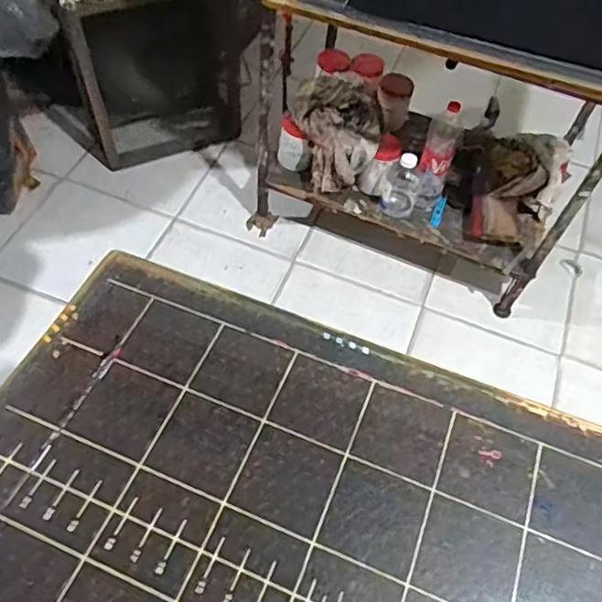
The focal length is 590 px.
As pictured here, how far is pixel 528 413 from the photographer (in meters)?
0.685

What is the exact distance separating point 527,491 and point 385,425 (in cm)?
16.4

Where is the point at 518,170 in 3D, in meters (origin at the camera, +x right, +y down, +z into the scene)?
(0.592, -0.355, 1.608)

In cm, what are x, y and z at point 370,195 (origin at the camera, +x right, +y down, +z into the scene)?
(19.9, -30.0, 167.7)

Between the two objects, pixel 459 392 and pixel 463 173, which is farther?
pixel 463 173

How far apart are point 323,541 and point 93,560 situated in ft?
0.738

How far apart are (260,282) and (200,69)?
28.60 inches

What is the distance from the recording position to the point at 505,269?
1.593 metres

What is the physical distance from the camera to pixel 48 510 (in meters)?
0.599

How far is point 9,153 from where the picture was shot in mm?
1731

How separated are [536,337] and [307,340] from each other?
1.165 metres

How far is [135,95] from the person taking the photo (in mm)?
1838

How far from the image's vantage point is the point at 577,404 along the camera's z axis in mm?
1586

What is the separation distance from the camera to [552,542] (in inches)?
23.73

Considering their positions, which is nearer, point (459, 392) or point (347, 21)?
point (459, 392)

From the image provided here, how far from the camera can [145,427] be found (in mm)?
657

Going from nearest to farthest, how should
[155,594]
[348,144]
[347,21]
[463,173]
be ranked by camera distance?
1. [155,594]
2. [347,21]
3. [348,144]
4. [463,173]

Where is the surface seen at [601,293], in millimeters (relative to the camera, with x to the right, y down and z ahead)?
(919, -24, 1803)

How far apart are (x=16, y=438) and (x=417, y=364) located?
466 mm

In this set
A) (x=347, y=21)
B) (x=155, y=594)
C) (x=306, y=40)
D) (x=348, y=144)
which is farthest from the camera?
(x=306, y=40)

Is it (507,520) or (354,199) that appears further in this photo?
(354,199)

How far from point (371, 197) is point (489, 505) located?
1174 mm

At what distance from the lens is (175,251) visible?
5.798 feet
